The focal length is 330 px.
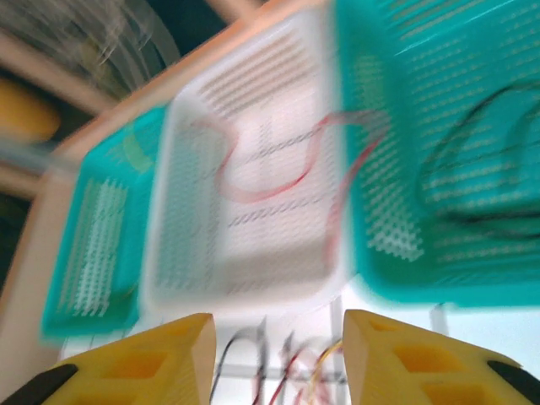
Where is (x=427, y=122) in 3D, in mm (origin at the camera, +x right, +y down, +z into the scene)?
(172, -91, 361)

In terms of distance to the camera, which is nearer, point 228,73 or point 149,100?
point 228,73

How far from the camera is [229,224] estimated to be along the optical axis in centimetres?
49.0

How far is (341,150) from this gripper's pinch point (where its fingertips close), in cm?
22.2

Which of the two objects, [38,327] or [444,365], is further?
[38,327]

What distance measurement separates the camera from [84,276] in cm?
58.5

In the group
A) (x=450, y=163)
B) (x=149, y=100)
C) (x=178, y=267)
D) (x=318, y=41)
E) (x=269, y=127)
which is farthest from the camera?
(x=149, y=100)

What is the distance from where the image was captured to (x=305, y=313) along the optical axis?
1.234 ft

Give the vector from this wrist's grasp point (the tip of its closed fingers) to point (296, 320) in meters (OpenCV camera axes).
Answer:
(0.029, 0.096, 0.288)

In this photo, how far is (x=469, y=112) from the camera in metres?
0.338

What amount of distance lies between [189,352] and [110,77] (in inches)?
24.05

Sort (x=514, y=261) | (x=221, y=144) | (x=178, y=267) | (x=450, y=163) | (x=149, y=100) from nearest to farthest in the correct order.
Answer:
(x=514, y=261), (x=450, y=163), (x=178, y=267), (x=221, y=144), (x=149, y=100)

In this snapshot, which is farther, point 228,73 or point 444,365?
point 228,73

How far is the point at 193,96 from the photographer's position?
1.667 ft

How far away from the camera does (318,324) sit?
1.191ft

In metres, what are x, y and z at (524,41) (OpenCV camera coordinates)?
(0.253, -0.163, 0.329)

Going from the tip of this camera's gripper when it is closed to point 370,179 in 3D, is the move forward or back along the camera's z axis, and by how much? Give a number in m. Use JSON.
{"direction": "forward", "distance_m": 0.193}

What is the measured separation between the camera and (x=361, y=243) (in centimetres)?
25.3

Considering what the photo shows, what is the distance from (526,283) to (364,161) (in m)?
0.144

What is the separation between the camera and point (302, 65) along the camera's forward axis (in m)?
0.449

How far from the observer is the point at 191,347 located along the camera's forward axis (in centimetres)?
7.0

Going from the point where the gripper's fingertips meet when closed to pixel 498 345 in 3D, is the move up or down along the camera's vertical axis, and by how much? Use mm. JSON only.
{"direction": "down", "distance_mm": 78}

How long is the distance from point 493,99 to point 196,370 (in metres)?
0.377

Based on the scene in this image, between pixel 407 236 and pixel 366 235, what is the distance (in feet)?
0.245

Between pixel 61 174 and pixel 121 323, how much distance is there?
1.834ft

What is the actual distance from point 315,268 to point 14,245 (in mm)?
674

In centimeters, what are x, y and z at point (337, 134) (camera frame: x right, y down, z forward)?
(6.0, -6.4, 30.0)
